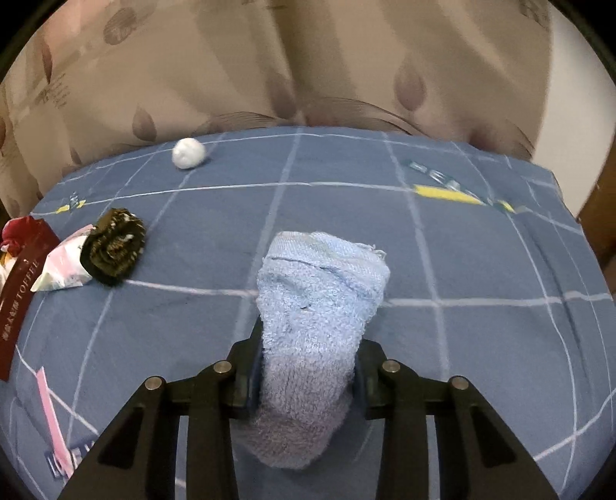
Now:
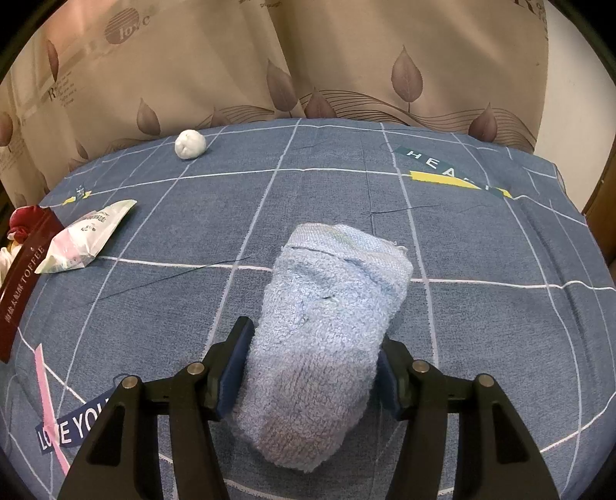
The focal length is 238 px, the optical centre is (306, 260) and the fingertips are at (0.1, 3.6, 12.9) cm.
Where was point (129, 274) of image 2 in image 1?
[132, 296]
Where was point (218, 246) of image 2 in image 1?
[225, 267]
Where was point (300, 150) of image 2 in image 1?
[304, 162]
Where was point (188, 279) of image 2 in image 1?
[197, 304]
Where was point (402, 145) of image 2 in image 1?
[406, 157]
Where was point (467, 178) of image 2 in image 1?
[470, 192]
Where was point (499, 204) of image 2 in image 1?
[501, 219]
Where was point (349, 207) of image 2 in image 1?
[358, 226]
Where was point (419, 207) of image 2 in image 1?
[424, 223]
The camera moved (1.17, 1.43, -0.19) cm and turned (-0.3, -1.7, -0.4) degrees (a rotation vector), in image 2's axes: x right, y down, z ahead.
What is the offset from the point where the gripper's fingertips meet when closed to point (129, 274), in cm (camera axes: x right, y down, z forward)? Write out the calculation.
Match in image 1: (132, 296)
Lens distortion: too large to triangulate
Estimated depth ≈ 15.3 cm
Right of the camera ≈ -14.3 cm
Down from the camera ≈ 1.1 cm
From the fingertips = (right, down, depth) - fingertips = (-14.3, 1.1, 15.3) - (0.1, 3.6, 12.9) = (-14.4, -2.5, 2.4) cm
Between the fingers? no
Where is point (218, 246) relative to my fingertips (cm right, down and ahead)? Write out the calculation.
Match in image 1: (225, 267)
Lens distortion: too large to triangulate
Estimated depth ≈ 16.4 cm
Right of the camera ≈ -6.4 cm
Down from the camera ≈ -1.0 cm
From the fingertips = (right, down, depth) - fingertips = (-6.4, -1.0, 16.4) - (0.1, 3.6, 12.9) = (-6.5, -4.6, 3.5) cm
Between the fingers? no
